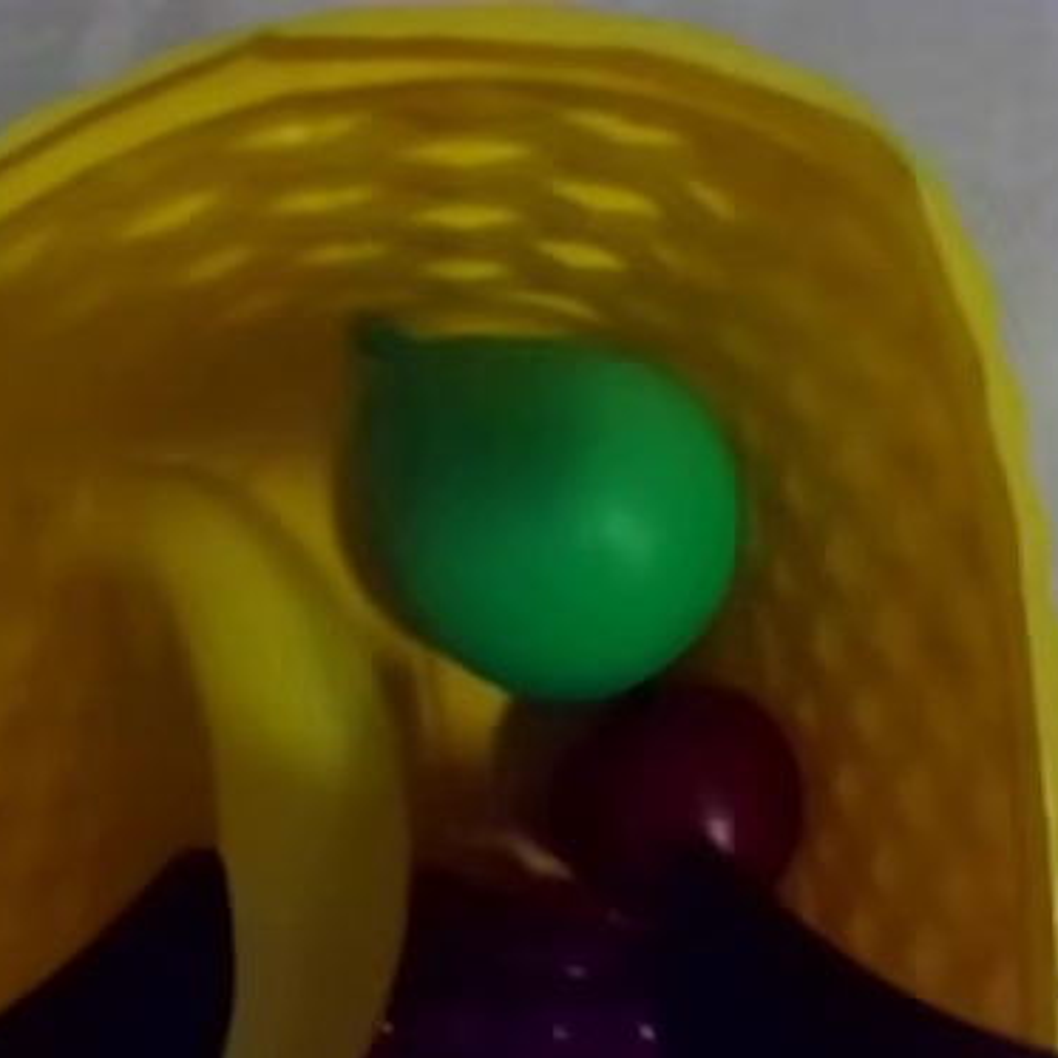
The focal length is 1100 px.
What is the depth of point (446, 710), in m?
0.24
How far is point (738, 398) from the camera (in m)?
0.20
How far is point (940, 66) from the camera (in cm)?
25.3
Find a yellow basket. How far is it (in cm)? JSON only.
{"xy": [531, 168], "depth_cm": 18.0}
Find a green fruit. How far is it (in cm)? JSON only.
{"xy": [551, 517], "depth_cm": 19.8}
